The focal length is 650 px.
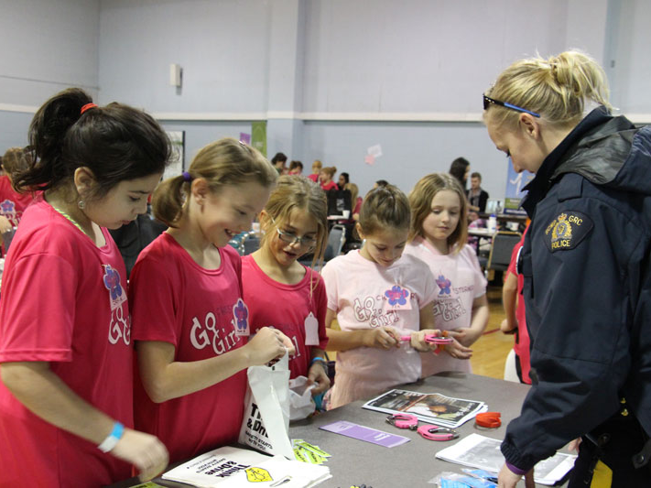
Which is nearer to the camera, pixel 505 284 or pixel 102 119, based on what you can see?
pixel 102 119

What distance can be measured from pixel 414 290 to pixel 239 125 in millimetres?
10561

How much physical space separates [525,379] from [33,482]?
6.35ft

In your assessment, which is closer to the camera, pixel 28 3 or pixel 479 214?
pixel 479 214

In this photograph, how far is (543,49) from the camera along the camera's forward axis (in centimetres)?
938

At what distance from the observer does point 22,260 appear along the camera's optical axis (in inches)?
43.5

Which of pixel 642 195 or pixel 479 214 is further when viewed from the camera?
pixel 479 214

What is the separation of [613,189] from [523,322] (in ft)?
4.93

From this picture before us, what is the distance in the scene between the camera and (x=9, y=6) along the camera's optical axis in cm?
1273

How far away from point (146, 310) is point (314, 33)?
10803 mm

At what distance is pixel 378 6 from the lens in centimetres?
1084

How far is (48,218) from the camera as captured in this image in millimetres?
1168

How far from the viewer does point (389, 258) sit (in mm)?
2368

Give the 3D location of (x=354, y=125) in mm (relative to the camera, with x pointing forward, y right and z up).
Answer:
(11271, 509, 2056)

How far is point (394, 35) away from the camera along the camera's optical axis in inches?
422

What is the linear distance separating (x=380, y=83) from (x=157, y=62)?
521cm

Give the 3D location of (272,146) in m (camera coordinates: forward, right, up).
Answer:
(11.81, -0.97, 1.79)

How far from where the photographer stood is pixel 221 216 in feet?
4.88

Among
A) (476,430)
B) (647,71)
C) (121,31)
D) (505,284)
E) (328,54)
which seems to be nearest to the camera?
(476,430)

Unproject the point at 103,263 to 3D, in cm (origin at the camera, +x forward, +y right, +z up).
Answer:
(126, -43, -4)

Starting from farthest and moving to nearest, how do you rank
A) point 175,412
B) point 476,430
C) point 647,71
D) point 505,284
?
1. point 647,71
2. point 505,284
3. point 476,430
4. point 175,412

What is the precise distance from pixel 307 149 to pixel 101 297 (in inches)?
420

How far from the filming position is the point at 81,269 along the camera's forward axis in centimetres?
119
